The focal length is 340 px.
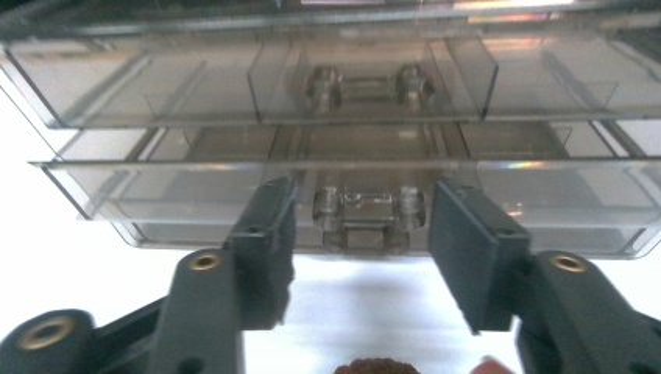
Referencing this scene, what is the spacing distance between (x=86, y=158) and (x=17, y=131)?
7.75 inches

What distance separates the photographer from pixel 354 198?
0.334 ft

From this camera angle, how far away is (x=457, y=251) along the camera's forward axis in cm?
8.3

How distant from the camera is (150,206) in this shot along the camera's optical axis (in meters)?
0.132

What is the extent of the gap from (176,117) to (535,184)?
11.5 centimetres

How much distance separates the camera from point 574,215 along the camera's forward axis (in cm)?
11.5

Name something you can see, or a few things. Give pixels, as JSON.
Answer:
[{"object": "box", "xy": [343, 141]}]

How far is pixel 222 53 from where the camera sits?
0.096 metres

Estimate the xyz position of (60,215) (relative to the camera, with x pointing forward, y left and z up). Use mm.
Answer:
(190, 152, -16)

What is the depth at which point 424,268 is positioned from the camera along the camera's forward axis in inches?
5.89

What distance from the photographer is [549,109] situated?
101 millimetres

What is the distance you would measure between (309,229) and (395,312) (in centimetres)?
4.8

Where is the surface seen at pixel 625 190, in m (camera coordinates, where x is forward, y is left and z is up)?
(0.115, -0.101, -0.001)

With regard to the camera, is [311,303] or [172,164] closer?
[172,164]

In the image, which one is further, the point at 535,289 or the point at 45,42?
the point at 45,42

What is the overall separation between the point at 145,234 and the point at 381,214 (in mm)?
117

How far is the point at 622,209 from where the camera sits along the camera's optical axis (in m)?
0.119

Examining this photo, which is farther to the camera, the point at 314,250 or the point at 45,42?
the point at 314,250
